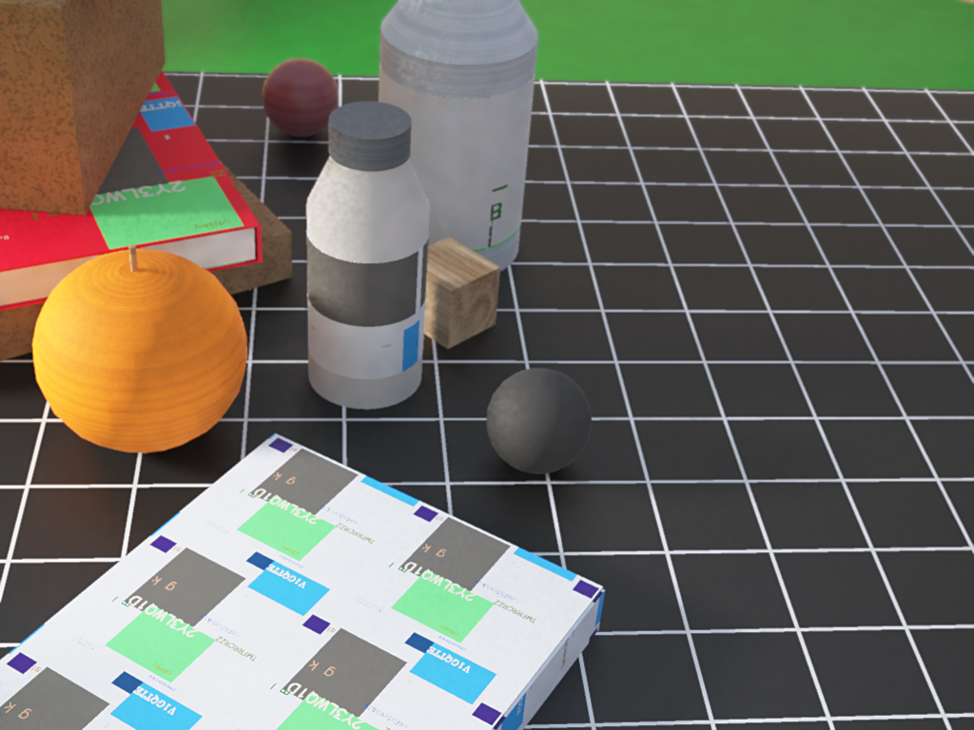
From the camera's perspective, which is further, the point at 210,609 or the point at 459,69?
the point at 459,69

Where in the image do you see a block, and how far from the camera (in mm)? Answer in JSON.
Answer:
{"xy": [458, 293], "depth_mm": 595}

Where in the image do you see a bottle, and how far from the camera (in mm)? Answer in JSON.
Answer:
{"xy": [367, 261], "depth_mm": 531}

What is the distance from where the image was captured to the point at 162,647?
0.440 meters

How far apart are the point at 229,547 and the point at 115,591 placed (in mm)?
40

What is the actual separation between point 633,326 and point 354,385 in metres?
0.136

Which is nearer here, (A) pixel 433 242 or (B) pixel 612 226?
(A) pixel 433 242

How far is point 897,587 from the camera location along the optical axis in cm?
51.1

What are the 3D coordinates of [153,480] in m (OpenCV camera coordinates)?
(-0.123, 0.043, 0.530)

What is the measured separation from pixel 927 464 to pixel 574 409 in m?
0.150

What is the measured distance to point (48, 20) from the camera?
0.540 meters

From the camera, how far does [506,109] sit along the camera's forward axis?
0.608 m

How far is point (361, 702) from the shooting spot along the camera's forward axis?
428 millimetres

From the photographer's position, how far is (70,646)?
17.23 inches

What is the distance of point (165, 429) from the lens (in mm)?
512

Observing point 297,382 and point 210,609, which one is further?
point 297,382

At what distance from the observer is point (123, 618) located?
448mm

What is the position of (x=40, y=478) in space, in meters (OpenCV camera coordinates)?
(-0.164, 0.042, 0.527)

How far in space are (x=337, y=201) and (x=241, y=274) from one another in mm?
117
